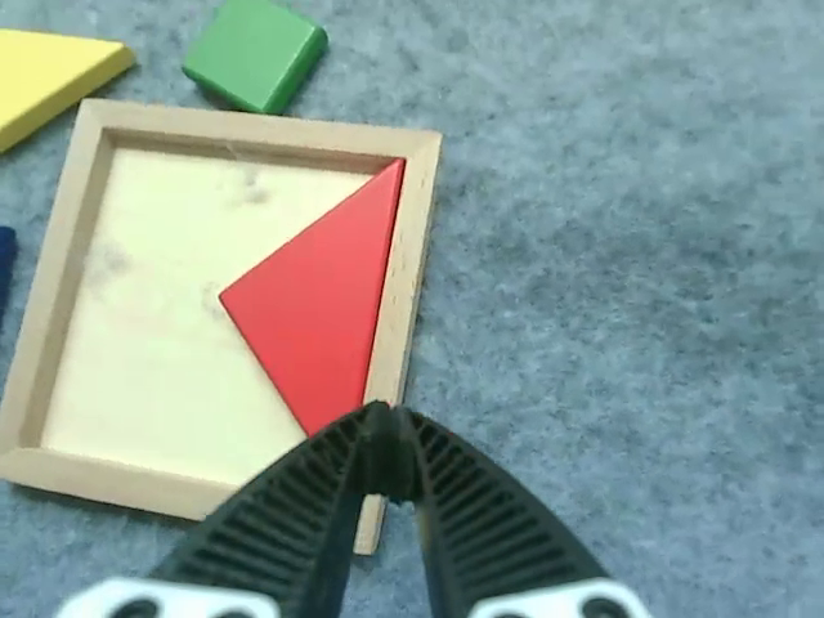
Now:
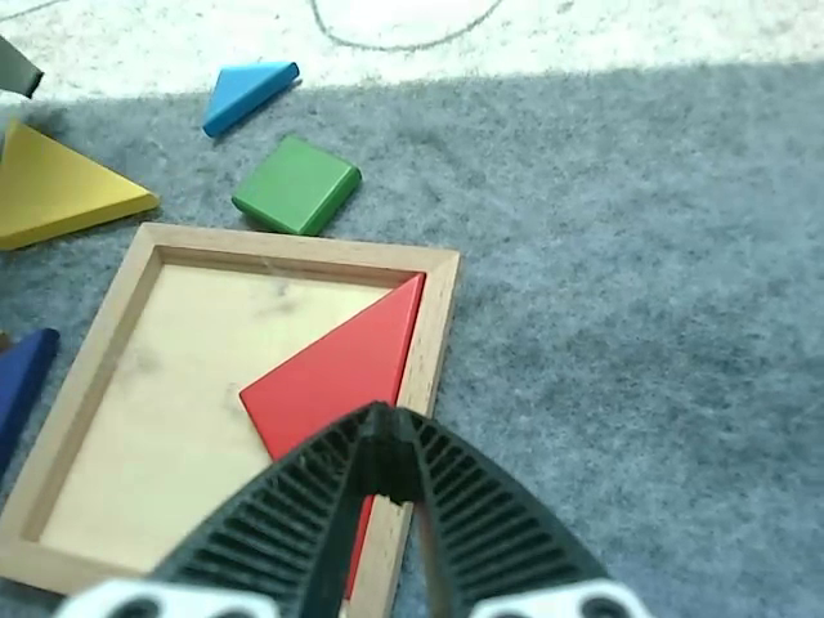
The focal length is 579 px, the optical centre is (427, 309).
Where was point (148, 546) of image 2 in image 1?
[149, 444]
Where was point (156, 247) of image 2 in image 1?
[104, 130]
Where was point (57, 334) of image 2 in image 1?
[12, 231]
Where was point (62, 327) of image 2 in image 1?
[16, 223]
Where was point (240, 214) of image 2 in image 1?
[193, 85]
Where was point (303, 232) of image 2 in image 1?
[266, 110]
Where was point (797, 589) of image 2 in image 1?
[759, 467]
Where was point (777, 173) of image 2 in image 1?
[788, 36]
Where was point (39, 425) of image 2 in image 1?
[15, 330]
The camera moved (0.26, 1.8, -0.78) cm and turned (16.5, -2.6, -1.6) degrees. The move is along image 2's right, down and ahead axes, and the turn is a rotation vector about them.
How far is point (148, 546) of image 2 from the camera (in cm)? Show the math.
In image 1: (149, 444)
Lens distortion: small
Corrected for the turn = (149, 444) rotated by (-16.5, 2.6, 1.6) degrees = (144, 624)
Shift in y = 624 − 546 = 78 px
Pixels from centre = 624 − 309 = 315 px
Depth = (focal length × move down − pixels from centre × move ahead) ÷ shift = (579 × 1.8 − 315 × (-0.78)) ÷ 78 = (1042.2 − (-245.7)) ÷ 78 = 1287.9 ÷ 78 = 16.5 cm
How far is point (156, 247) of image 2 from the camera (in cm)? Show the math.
In image 1: (104, 130)
Lens distortion: small
Corrected for the turn = (104, 130) rotated by (-16.5, 2.6, 1.6) degrees = (154, 296)
Shift in y = 296 − 247 = 49 px
Pixels from centre = 296 − 309 = -13 px
Depth = (focal length × move down − pixels from centre × move ahead) ÷ shift = (579 × 1.8 − (-13) × (-0.78)) ÷ 49 = (1042.2 − 10.14) ÷ 49 = 1032.06 ÷ 49 = 21.1 cm
